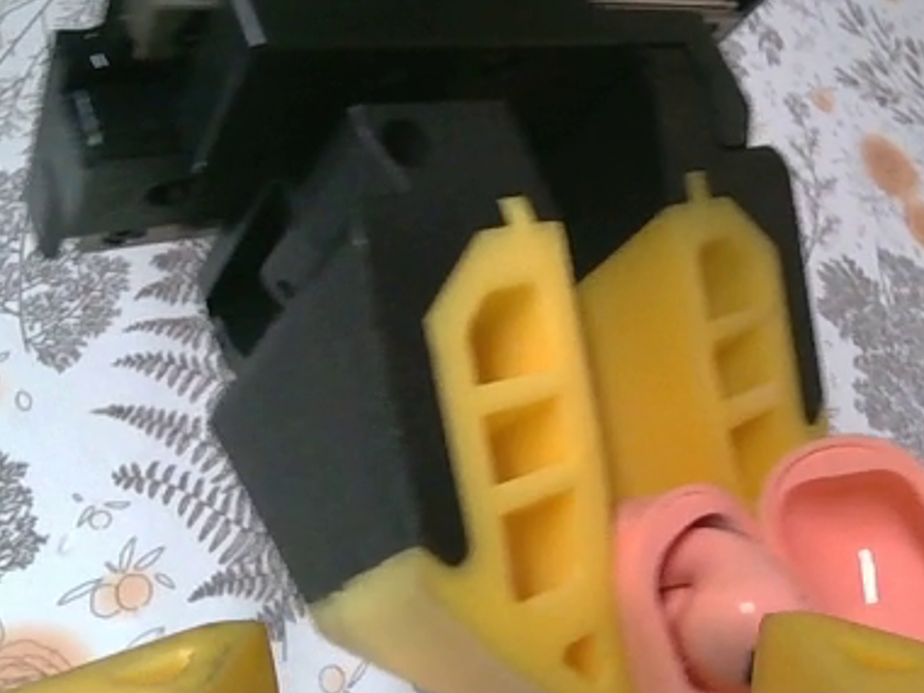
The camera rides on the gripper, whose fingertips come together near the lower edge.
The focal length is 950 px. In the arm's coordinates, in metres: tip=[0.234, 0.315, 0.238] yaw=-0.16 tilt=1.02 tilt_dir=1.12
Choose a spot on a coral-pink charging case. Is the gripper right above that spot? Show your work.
Coral-pink charging case: at (857, 519)
Spot straight below the gripper: (496, 670)
Error right in the picture ≈ 0.040 m
Error up in the picture ≈ 0.017 m
Picture right, in the arm's axes = (cos(yaw), sin(yaw)) = (cos(-0.16), sin(-0.16)) = (0.987, -0.159)
Picture up, in the arm's axes = (-sin(yaw), cos(yaw)) = (0.159, 0.987)
Move = error right × picture right + error up × picture up = 0.040 × (0.987, -0.159) + 0.017 × (0.159, 0.987) = (0.042, 0.010) m
Target = tip + move = (0.234, 0.315) + (0.042, 0.010) = (0.276, 0.325) m
Length of the move = √(0.042² + 0.010²) = 0.043 m
Lined up (within 0.02 m)? 0.043 ≥ 0.02, so no
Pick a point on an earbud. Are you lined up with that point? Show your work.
Earbud: at (723, 579)
Spot straight below the gripper: (496, 670)
Error right in the picture ≈ 0.024 m
Error up in the picture ≈ 0.010 m
Picture right, in the arm's axes = (cos(yaw), sin(yaw)) = (cos(-0.16), sin(-0.16)) = (0.987, -0.159)
Picture up, in the arm's axes = (-sin(yaw), cos(yaw)) = (0.159, 0.987)
Move = error right × picture right + error up × picture up = 0.024 × (0.987, -0.159) + 0.010 × (0.159, 0.987) = (0.025, 0.006) m
Target = tip + move = (0.234, 0.315) + (0.025, 0.006) = (0.259, 0.321) m
Length of the move = √(0.025² + 0.006²) = 0.026 m
Lined up (within 0.02 m)? 0.026 ≥ 0.02, so no
